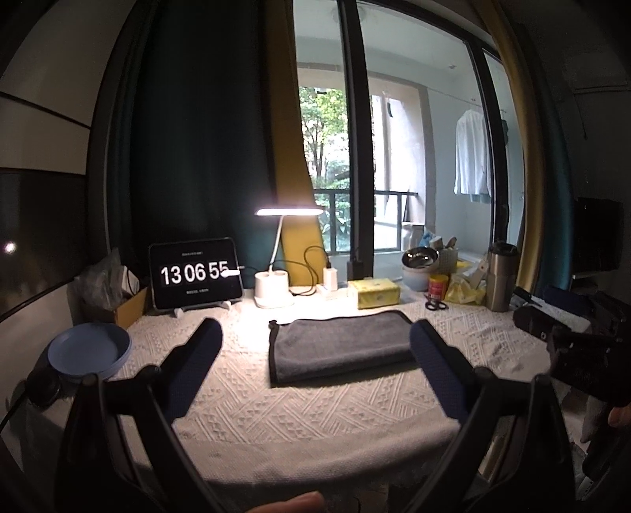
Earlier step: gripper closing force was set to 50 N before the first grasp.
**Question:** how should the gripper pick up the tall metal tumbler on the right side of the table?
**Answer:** Grip it firmly around the middle of the body and keep it upright in case there's liquid inside.

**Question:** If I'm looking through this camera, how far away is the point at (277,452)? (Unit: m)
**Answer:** 0.202

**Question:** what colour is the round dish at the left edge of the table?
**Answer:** The round dish is blue.

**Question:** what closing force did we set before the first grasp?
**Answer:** The closing force was set to 50 N.

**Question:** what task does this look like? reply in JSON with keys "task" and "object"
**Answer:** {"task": "folding or handling a cloth on a table", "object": "dark grey towel"}

